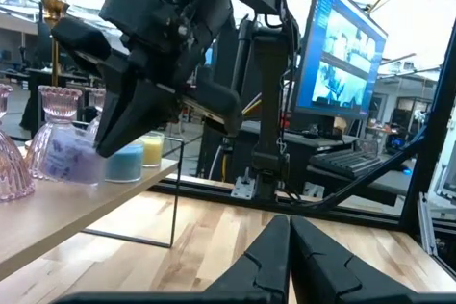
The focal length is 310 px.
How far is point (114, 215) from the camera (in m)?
0.58
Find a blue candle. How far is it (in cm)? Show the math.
Position in the image: (122, 170)
Edge pixels: (107, 162), (141, 162)
Apparent span = 141 - 107 = 34 px
Physical span: about 3.8 cm
Distance from the camera = focal length * physical span / apparent span = 310 * 3.8 / 34 = 34.6 cm
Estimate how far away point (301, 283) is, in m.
0.09
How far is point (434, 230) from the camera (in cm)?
72.5
